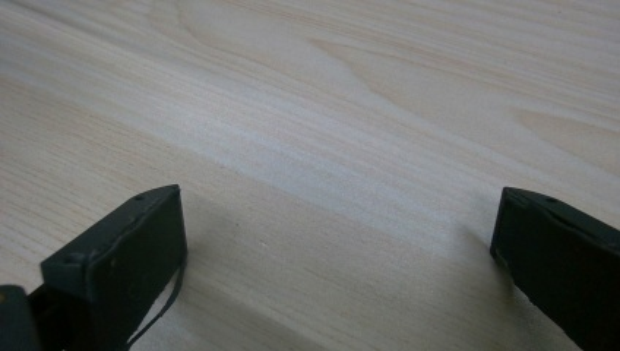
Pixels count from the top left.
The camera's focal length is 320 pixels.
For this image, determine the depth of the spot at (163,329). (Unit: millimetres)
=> 88
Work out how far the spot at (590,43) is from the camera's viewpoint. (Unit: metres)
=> 0.139
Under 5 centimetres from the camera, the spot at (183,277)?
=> No
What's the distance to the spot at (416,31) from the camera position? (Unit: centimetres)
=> 14.2
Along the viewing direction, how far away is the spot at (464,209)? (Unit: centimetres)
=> 10.4
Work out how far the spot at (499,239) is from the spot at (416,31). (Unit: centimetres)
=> 9.8
